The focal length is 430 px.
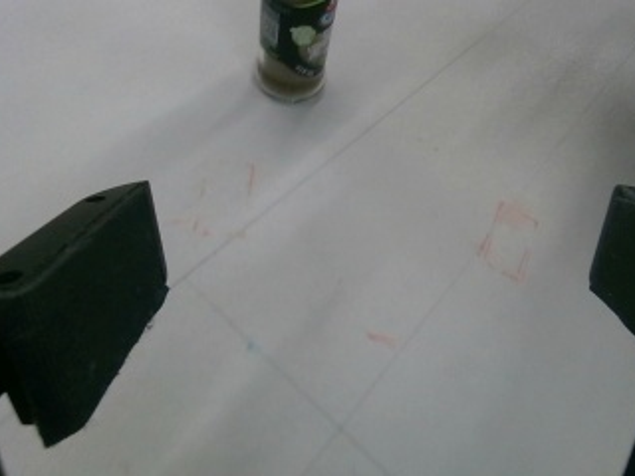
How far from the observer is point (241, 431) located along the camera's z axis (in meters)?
0.167

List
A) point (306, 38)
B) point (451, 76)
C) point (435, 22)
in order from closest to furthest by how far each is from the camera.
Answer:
point (306, 38)
point (451, 76)
point (435, 22)

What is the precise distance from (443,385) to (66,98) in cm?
23.1

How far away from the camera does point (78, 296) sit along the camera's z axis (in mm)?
63

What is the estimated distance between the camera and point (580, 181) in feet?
0.844

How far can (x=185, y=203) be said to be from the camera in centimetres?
20.9

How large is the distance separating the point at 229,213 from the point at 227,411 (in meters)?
0.089

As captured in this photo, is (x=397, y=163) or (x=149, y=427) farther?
(x=397, y=163)

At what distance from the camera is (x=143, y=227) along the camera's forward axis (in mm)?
76

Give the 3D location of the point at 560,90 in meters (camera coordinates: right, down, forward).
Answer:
(0.176, -0.107, 0.296)

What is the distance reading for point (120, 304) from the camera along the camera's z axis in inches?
2.79

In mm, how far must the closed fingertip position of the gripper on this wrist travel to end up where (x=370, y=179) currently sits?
129

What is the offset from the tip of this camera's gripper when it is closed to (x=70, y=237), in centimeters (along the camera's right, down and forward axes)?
(-4.9, 0.4, -4.1)

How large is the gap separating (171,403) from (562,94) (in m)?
0.312

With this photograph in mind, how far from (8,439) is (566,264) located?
0.258 metres

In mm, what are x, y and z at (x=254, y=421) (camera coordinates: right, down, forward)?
(-24, 71, 169)

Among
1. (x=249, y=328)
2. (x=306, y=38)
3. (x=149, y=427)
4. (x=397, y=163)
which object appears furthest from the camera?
(x=397, y=163)

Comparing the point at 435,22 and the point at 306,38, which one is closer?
the point at 306,38

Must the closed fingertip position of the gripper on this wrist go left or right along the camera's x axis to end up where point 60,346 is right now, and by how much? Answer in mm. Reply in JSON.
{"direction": "left", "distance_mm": 48}

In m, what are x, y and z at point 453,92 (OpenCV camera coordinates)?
(0.090, -0.096, 0.277)

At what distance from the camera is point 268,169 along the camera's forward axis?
8.88 inches

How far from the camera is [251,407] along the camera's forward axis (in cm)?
17.1

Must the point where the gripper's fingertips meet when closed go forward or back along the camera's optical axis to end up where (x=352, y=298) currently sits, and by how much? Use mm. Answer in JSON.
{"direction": "forward", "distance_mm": 92}

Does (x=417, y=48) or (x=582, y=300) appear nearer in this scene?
(x=582, y=300)

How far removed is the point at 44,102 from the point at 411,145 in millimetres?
193

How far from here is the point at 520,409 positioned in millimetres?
186

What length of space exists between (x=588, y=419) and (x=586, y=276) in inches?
2.99
